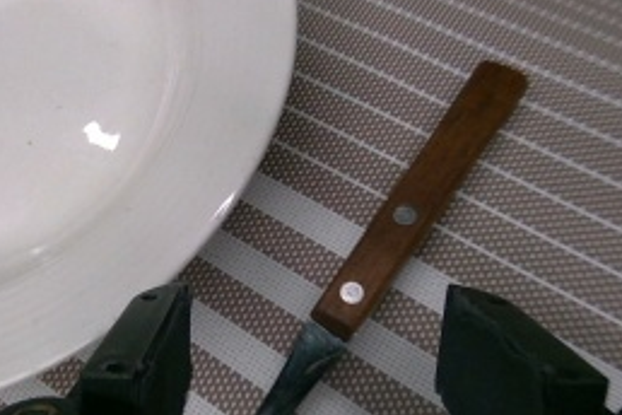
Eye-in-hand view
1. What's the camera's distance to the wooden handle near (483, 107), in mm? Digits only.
158
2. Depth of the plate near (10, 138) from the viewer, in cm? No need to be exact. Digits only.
18
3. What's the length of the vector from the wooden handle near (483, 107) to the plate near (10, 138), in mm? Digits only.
154
